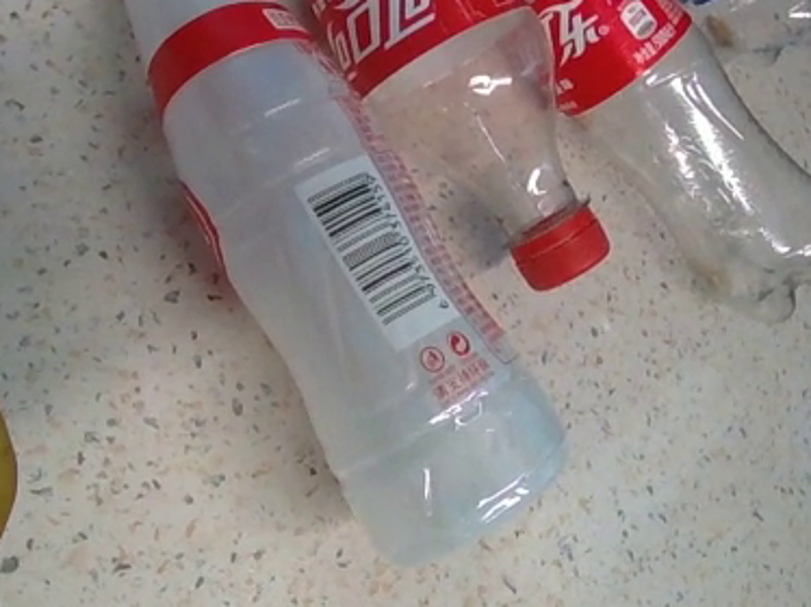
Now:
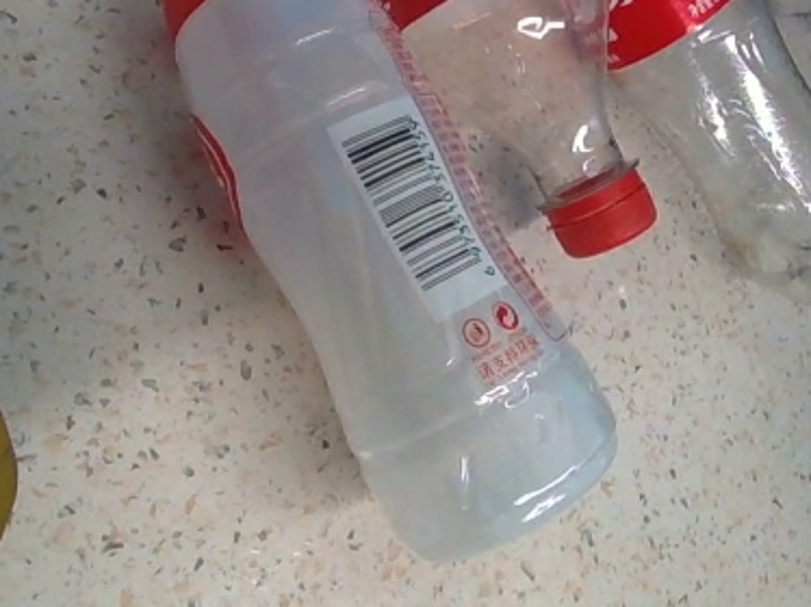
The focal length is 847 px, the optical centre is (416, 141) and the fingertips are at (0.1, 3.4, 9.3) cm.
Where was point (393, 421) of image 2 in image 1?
[363, 441]
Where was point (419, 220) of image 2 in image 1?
[379, 262]
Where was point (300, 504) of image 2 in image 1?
[291, 526]
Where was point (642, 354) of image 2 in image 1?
[616, 378]
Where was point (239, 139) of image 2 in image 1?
[220, 200]
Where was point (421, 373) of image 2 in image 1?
[385, 397]
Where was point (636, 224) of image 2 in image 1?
[589, 257]
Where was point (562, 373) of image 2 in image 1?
[512, 392]
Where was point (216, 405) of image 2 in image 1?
[211, 438]
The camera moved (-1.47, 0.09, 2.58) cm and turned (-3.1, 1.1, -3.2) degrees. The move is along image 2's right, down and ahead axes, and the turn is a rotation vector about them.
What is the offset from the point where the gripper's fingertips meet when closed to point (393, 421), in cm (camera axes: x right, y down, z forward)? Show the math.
In image 1: (363, 441)
Lens distortion: small
With the camera's turn undone = (363, 441) rotated by (3.1, -1.1, 3.2) degrees = (333, 387)
Shift in x = 333 - 393 = -60 px
Pixels from centre = 333 - 416 = -83 px
Depth = (focal length × move right - pixels from centre × move ahead) / shift = (847 × (-1.47) - (-83) × 2.58) / (-60) = (-1245.09 - (-214.14)) / (-60) = -1030.95 / (-60) = 17.2 cm
Right of the camera = (x - centre x) × depth / focal length = (393 - 416) × 17.2 / 847 = -0.5 cm
Down from the camera = (y - centre y) × depth / focal length = (421 - 141) × 17.2 / 847 = 5.7 cm
Offset = (right, down, depth) - fingertips = (-0.5, 5.7, 17.2) - (0.1, 3.4, 9.3) = (-0.6, 2.3, 7.9) cm
Is that point where the fingertips would close? no
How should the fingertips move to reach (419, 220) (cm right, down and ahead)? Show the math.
In image 1: (379, 262)
Lens distortion: small
With the camera's turn undone = (379, 262) rotated by (3.1, -1.1, 3.2) degrees = (358, 213)
Shift in x = 358 - 419 = -61 px
Pixels from centre = 358 - 416 = -58 px
Depth = (focal length × move right - pixels from centre × move ahead) / shift = (847 × (-1.47) - (-58) × 2.58) / (-61) = (-1245.09 - (-149.64)) / (-61) = -1095.45 / (-61) = 18.0 cm
Right of the camera = (x - centre x) × depth / focal length = (419 - 416) × 18.0 / 847 = 0.1 cm
Down from the camera = (y - centre y) × depth / focal length = (220 - 141) × 18.0 / 847 = 1.7 cm
Offset = (right, down, depth) - fingertips = (0.1, 1.7, 18.0) - (0.1, 3.4, 9.3) = (0.0, -1.7, 8.7) cm
Is that point where the fingertips would close? no
